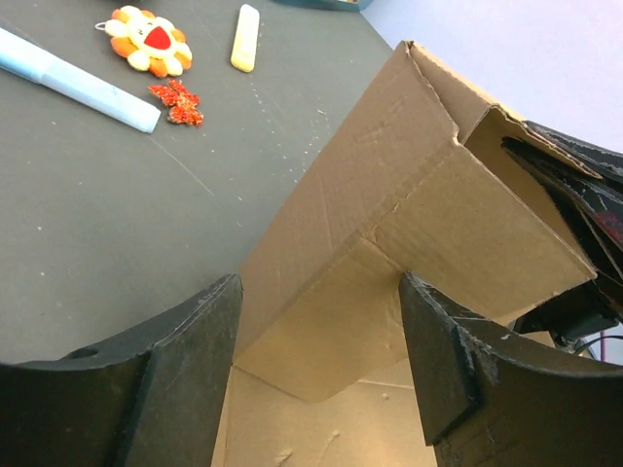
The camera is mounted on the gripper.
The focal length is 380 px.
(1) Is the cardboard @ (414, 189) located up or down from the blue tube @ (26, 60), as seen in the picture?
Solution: Down
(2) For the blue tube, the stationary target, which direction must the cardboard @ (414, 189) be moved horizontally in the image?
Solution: Left
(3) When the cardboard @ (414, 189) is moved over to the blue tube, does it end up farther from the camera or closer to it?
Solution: Farther
